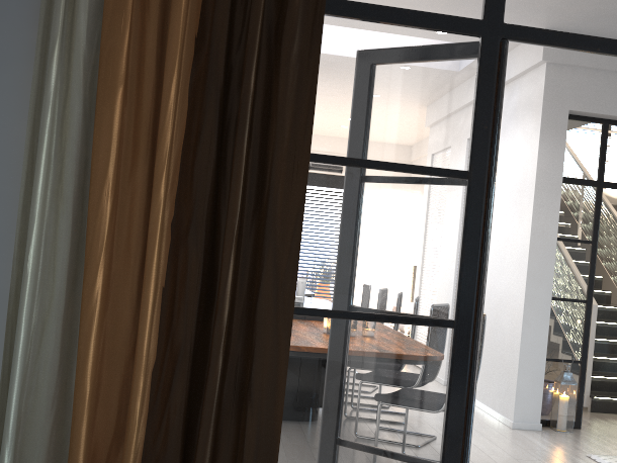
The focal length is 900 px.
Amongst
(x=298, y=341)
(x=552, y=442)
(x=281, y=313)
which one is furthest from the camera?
(x=552, y=442)

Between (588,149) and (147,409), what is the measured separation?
5894mm

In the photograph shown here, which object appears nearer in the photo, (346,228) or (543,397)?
(346,228)

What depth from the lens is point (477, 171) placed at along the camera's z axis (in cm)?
304

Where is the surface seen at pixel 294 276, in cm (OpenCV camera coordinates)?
(-4, 13, 258)

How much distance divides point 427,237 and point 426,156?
0.28 meters

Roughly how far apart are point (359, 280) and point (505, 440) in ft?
14.0

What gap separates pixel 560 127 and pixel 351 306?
16.2 ft

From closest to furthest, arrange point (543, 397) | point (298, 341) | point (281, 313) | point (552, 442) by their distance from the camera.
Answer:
point (281, 313) → point (298, 341) → point (552, 442) → point (543, 397)

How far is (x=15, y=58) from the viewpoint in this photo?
8.87 feet

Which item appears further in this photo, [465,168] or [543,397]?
[543,397]

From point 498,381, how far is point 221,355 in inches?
223

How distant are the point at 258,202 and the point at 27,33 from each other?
2.75 feet

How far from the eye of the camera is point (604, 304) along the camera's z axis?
10.3 metres

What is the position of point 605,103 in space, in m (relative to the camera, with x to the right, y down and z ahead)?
(2.51, -1.09, 7.44)

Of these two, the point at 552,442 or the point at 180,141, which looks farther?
the point at 552,442

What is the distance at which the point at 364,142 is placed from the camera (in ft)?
9.90

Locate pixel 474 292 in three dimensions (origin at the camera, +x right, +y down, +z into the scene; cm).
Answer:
(57, 21, 304)

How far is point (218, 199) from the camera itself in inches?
105

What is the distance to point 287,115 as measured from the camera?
2623 mm

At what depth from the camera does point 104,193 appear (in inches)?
102

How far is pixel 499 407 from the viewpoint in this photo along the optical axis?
7.72 m

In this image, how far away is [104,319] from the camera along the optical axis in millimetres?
2621
